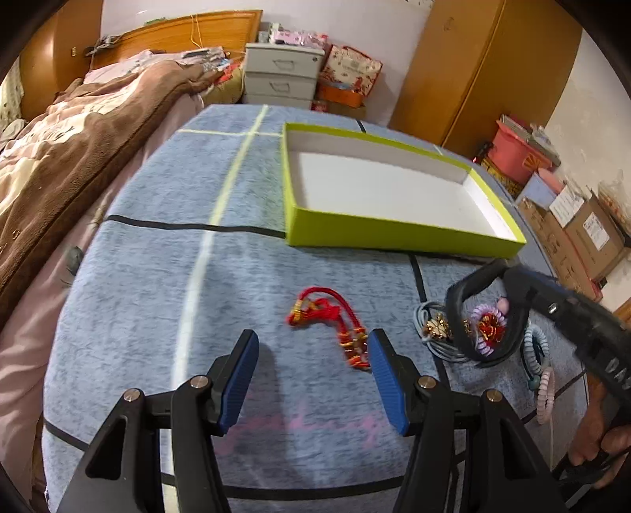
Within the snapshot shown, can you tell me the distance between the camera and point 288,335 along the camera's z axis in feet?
0.435

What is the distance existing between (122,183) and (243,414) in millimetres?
487

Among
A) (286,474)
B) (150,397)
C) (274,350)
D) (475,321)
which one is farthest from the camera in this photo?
(475,321)

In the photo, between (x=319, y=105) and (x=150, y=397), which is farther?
(x=319, y=105)

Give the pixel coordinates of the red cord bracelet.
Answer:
(330, 311)

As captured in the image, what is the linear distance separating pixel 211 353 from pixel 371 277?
11.5cm

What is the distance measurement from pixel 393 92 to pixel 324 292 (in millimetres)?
1864

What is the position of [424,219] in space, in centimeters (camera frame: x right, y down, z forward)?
(11.2, -5.2, 22.0)

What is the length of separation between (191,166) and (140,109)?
514 millimetres

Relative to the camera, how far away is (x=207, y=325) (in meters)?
0.123

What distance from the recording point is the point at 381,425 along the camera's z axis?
0.110 meters

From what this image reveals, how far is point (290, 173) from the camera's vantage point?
0.712 feet

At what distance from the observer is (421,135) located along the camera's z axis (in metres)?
1.078

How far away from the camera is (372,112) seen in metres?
1.493

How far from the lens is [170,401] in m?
0.067

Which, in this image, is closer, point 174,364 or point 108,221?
point 174,364

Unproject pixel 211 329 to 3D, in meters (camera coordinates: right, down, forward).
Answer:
(-0.055, 0.032, 0.123)

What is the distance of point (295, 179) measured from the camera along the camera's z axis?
0.213 m
